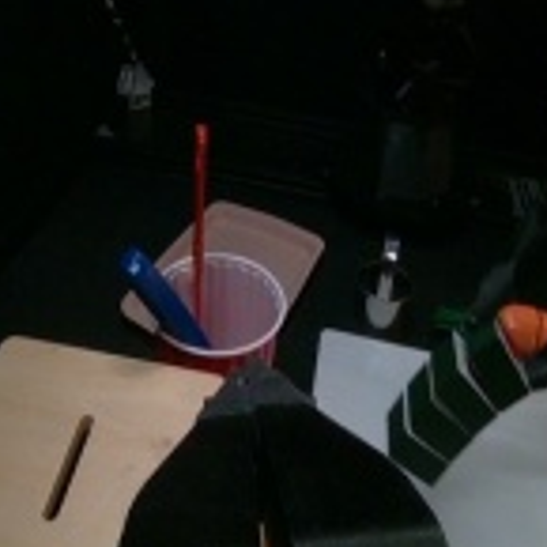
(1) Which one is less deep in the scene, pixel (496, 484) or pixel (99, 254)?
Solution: pixel (496, 484)
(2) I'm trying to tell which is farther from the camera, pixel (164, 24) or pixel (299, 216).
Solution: pixel (164, 24)
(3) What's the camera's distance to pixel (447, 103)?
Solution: approx. 674 mm
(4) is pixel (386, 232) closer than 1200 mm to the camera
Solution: yep
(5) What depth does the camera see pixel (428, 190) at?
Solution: approx. 689 mm
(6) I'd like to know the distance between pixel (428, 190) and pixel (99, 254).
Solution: approx. 375 mm
